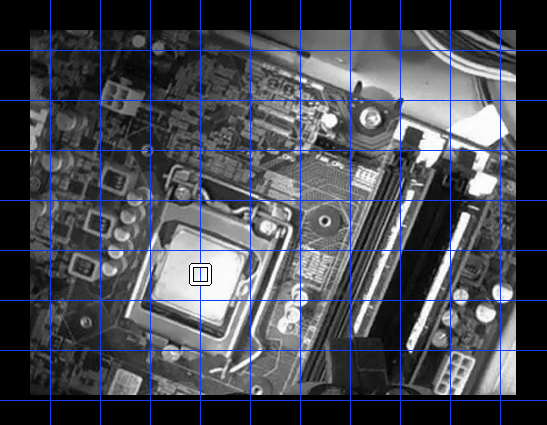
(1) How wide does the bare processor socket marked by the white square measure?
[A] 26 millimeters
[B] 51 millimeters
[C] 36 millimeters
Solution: B
